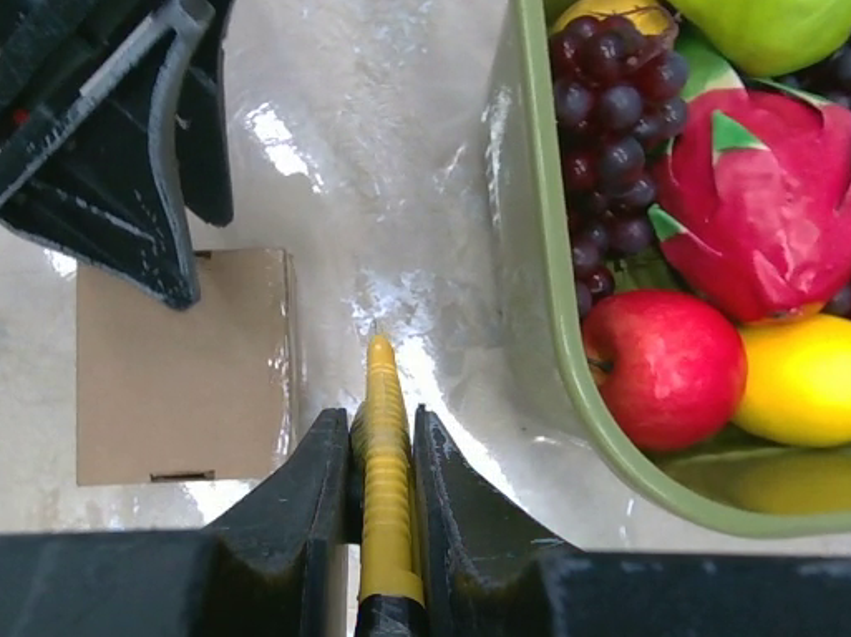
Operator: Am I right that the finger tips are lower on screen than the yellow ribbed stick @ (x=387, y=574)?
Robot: No.
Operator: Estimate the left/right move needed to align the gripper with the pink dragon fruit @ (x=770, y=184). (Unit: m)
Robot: About 0.165 m to the right, I think.
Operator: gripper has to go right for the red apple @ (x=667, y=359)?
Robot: Yes
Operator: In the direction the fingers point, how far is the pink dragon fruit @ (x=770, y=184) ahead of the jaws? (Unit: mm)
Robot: Approx. 149 mm.
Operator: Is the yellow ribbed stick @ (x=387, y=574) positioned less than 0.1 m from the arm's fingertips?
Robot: Yes
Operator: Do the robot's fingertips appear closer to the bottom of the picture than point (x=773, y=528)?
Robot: No.
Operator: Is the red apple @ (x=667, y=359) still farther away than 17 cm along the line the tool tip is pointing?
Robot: No
